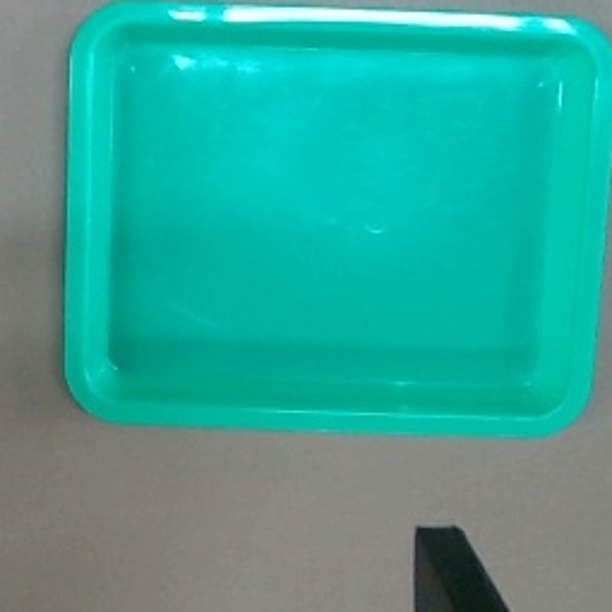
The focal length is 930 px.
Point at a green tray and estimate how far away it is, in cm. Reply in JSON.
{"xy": [337, 210], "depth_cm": 59.9}
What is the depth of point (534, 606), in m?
0.630
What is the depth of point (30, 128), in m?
0.595
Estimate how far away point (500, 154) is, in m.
0.592
